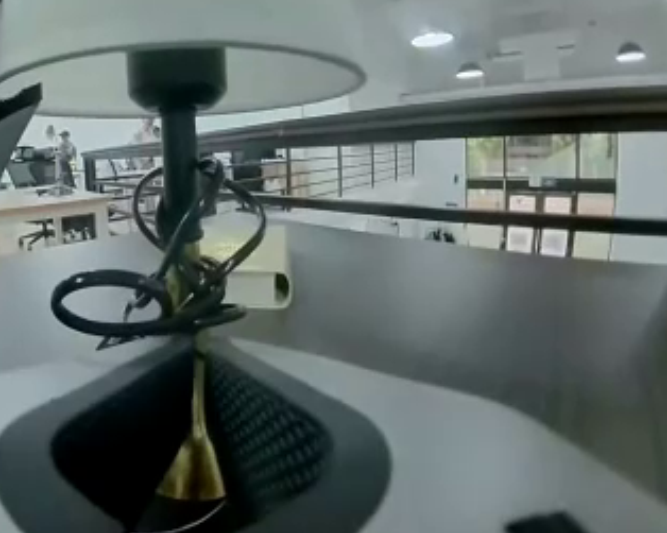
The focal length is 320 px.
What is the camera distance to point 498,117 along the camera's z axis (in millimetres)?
559

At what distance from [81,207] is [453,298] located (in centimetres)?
142.5

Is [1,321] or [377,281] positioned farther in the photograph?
[377,281]

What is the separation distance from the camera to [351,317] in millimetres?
370

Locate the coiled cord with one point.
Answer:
(143, 306)

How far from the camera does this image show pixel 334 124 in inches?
28.43

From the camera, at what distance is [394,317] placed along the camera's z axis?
0.378 metres

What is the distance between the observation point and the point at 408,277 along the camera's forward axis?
48.5cm

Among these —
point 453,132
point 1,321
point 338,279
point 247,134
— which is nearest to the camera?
point 1,321

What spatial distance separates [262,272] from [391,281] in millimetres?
193

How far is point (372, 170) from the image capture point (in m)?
5.115

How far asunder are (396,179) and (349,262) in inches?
228.05

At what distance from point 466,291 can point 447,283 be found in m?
0.033

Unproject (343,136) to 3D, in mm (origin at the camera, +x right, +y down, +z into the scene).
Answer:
(35, -296, 729)

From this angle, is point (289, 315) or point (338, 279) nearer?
point (289, 315)

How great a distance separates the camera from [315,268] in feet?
1.648

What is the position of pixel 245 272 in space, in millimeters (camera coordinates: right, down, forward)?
(-95, 9, 353)

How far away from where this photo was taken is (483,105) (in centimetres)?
56.0
